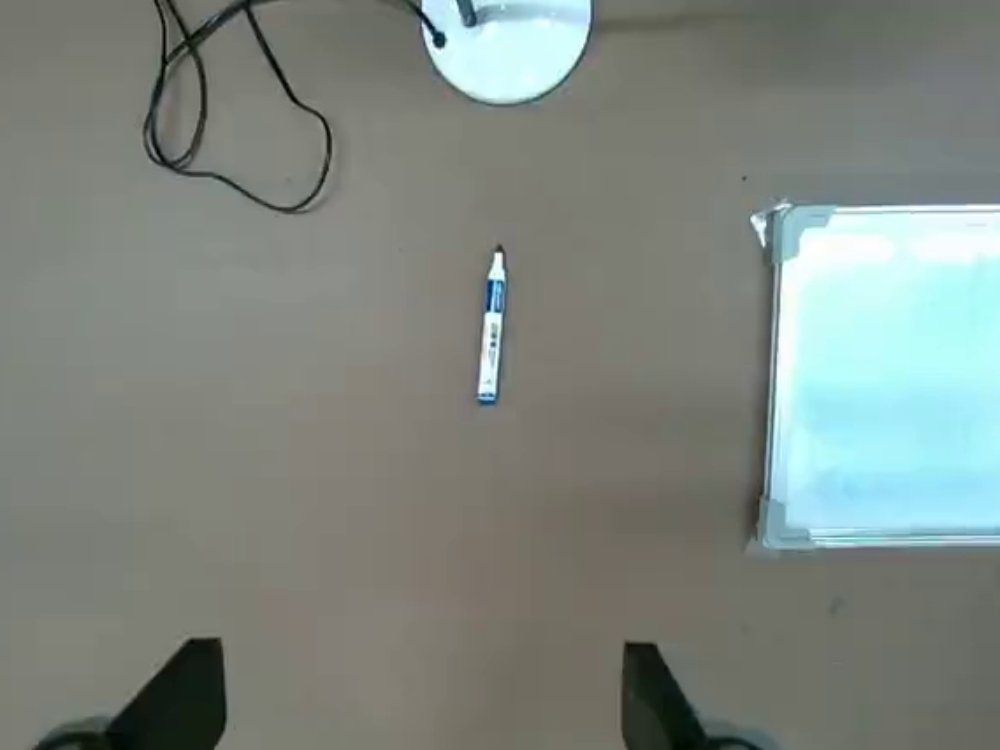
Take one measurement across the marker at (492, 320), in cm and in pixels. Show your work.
Actual span ≈ 13.6 cm
Endpoints: (486, 404), (499, 247)
Apparent span = √((499 - 486)² + (404 - 247)²) = 158 px
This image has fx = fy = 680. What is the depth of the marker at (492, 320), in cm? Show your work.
Distance = focal length · actual span / apparent span = 680 · 13.6 / 158 = 58.5 cm
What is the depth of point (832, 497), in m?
0.60
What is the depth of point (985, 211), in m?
0.56
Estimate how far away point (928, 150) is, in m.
0.56
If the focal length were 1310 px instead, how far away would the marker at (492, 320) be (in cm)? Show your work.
Distance = focal length · actual span / apparent span = 1310 · 13.6 / 158 = 112.8 cm
